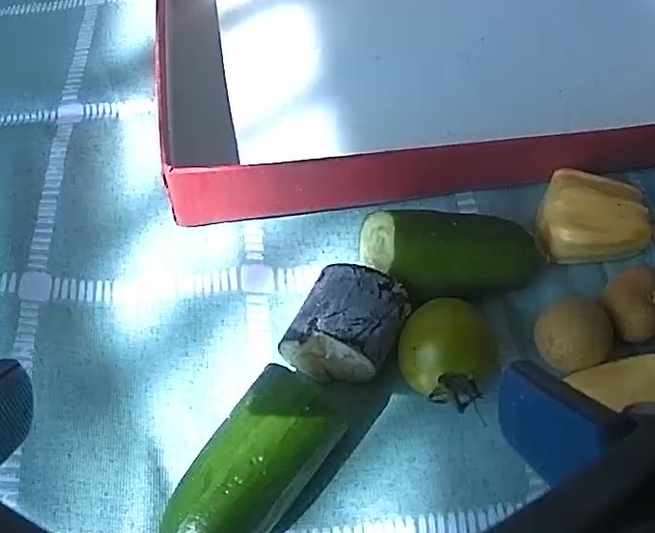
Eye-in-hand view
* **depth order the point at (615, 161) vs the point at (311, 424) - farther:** the point at (615, 161)
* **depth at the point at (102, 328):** 261 mm
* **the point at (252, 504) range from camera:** 203 mm
